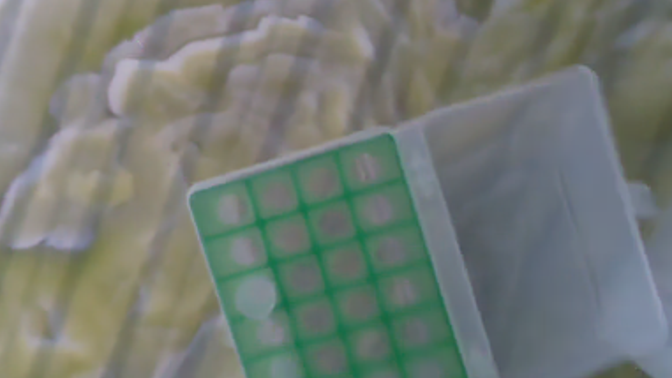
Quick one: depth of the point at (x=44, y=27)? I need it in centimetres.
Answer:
43
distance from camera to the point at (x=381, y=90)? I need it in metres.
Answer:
0.44
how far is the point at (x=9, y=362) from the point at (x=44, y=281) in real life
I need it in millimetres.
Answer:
51
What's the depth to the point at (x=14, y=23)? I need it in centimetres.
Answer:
43
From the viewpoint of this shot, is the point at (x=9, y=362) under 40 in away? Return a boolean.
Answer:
true
